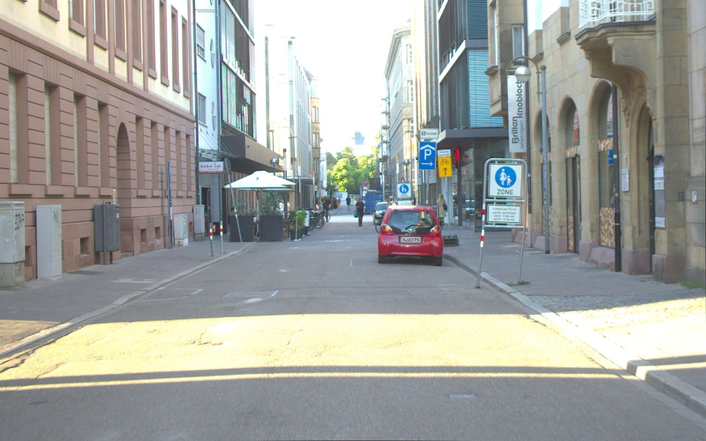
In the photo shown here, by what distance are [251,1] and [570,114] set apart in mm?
42784

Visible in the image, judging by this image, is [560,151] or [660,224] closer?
[660,224]

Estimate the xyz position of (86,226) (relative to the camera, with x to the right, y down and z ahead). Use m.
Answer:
(-5.93, 0.23, 28.25)

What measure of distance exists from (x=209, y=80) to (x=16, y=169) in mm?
29396

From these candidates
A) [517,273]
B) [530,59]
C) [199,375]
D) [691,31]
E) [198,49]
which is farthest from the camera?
[198,49]

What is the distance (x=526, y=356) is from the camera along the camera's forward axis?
12.8 meters

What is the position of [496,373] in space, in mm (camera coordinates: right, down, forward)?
(1336, 1436, 11580)

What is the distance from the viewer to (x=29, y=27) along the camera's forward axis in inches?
952

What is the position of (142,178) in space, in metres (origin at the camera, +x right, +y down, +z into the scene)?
(-5.93, -1.06, 35.94)

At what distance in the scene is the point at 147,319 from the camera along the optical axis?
58.0ft

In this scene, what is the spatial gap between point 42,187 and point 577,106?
497 inches

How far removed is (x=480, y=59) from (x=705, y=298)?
34.4 meters

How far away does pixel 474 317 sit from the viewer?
55.4 feet

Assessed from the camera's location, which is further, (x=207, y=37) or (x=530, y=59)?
(x=207, y=37)

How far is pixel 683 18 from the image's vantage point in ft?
65.2

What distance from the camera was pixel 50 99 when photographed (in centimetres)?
2549

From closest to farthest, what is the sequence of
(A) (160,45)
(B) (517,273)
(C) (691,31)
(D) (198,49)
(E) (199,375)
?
(E) (199,375), (C) (691,31), (B) (517,273), (A) (160,45), (D) (198,49)

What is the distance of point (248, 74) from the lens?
6620 cm

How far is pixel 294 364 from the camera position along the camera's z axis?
1211 centimetres

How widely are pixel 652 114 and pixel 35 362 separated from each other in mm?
12722

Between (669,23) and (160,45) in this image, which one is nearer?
(669,23)

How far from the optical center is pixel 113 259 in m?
31.2

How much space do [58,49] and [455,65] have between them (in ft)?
135
